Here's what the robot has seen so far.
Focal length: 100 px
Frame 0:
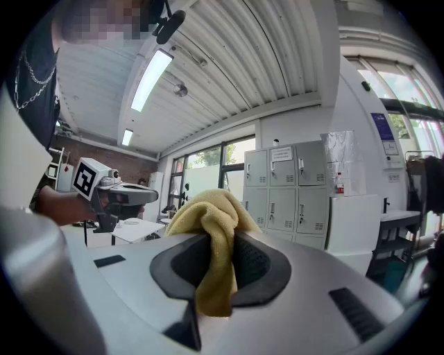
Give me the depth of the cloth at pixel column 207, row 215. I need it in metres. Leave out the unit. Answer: 0.09
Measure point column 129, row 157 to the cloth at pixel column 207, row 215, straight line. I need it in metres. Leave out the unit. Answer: 5.43
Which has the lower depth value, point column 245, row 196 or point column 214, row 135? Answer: point column 245, row 196
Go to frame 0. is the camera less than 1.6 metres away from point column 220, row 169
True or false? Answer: false
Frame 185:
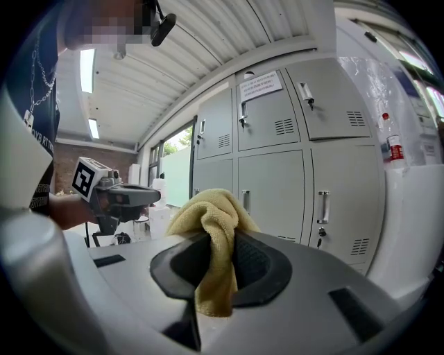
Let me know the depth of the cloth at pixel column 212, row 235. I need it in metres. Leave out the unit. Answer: 0.09
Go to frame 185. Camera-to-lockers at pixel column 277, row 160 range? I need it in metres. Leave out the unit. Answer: 0.37
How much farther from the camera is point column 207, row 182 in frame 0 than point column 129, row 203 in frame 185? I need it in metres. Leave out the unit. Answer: 2.68
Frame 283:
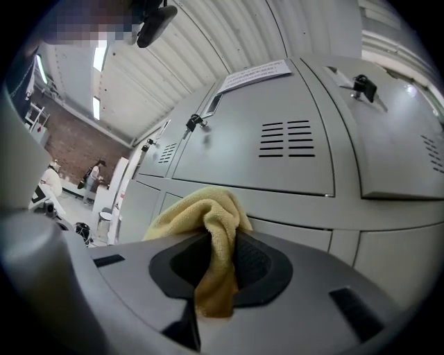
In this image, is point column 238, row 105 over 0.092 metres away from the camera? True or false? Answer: true
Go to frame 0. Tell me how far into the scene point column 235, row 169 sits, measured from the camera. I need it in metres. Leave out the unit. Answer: 2.31
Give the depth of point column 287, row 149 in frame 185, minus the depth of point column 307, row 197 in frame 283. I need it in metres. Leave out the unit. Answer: 0.27
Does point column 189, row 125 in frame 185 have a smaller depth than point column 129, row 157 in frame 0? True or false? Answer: true
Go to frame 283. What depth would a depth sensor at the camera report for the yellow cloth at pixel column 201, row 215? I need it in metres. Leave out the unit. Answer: 0.09
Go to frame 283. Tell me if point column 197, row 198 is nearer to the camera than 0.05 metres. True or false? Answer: false
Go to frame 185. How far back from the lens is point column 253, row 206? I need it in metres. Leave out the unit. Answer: 0.41
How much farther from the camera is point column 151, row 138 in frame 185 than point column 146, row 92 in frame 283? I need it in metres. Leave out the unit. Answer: 1.38
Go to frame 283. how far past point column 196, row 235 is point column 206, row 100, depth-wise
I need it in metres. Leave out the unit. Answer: 0.22
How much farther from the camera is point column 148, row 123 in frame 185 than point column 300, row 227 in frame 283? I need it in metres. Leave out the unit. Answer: 2.35
